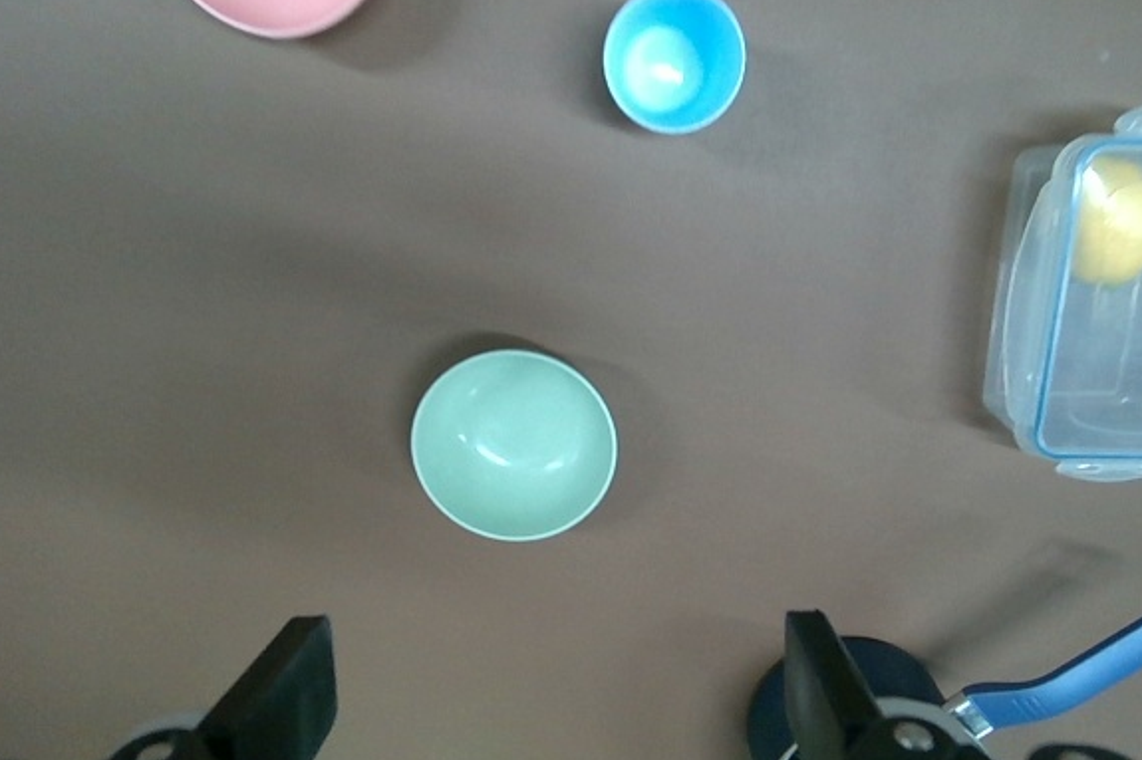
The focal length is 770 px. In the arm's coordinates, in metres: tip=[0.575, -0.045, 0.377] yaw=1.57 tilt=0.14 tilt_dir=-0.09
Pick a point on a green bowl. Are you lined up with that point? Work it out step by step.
Green bowl: pixel (513, 443)
Going straight down, the gripper lands at: (597, 291)
Error right in the image ~ -0.062 m
Error up in the image ~ -0.109 m
Image right, in the arm's axes = (cos(yaw), sin(yaw)) = (cos(1.57), sin(1.57)) = (0.001, 1.000)
Image up, in the arm's axes = (-sin(yaw), cos(yaw)) = (-1.000, 0.001)
Move = error right * image right + error up * image up = -0.062 * (0.001, 1.000) + (-0.109) * (-1.000, 0.001) = (0.109, -0.062) m
Goal = tip + move = (0.575, -0.045) + (0.109, -0.062) = (0.684, -0.107) m
Distance to move = sqrt(0.109**2 + (-0.062)**2) = 0.125 m
Lined up (within 0.02 m)? 0.125 >= 0.02, so no
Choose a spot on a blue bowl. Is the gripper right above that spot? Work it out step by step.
Blue bowl: pixel (676, 40)
Going straight down, the gripper lands at: (597, 291)
Error right in the image ~ 0.052 m
Error up in the image ~ 0.160 m
Image right, in the arm's axes = (cos(yaw), sin(yaw)) = (cos(1.57), sin(1.57)) = (0.001, 1.000)
Image up, in the arm's axes = (-sin(yaw), cos(yaw)) = (-1.000, 0.001)
Move = error right * image right + error up * image up = 0.052 * (0.001, 1.000) + 0.160 * (-1.000, 0.001) = (-0.160, 0.052) m
Goal = tip + move = (0.575, -0.045) + (-0.160, 0.052) = (0.415, 0.007) m
Distance to move = sqrt((-0.160)**2 + 0.052**2) = 0.168 m
Lined up (within 0.02 m)? 0.168 >= 0.02, so no
